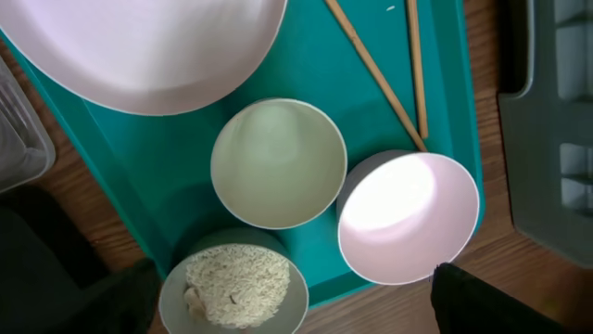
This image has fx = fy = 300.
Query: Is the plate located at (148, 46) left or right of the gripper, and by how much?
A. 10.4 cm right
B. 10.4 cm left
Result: B.
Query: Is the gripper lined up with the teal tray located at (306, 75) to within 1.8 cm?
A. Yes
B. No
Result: B.
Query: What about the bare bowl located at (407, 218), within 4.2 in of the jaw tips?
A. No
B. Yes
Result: A.
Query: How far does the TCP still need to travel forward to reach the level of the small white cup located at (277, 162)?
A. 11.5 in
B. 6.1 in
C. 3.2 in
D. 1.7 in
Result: B.
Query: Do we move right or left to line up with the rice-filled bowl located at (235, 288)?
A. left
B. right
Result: A.
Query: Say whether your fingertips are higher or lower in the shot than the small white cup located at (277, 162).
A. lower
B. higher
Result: A.
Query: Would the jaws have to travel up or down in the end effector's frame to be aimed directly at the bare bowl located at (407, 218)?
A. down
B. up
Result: A.
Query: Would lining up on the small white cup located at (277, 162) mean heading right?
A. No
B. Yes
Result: A.
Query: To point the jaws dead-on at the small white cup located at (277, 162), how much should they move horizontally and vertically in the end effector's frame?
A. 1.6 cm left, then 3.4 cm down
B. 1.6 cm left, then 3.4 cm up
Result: A.
